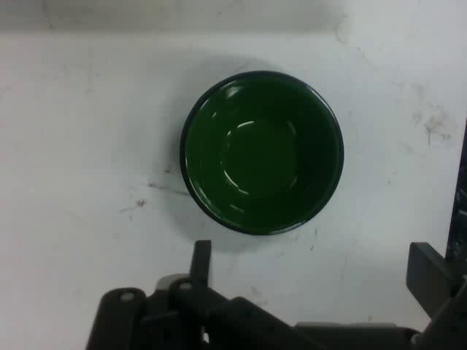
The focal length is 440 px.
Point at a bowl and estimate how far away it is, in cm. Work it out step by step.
Position in the image: (263, 151)
Edges: (245, 72), (277, 233)
Apparent size = sqrt((277 - 245)^2 + (233 - 72)^2) = 164 px
Actual size ≈ 15.9 cm
Depth = focal length * actual size / apparent size = 440 * 15.9 / 164 = 42.7 cm
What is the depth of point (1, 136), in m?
0.476
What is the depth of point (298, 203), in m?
0.452
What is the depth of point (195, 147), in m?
0.431
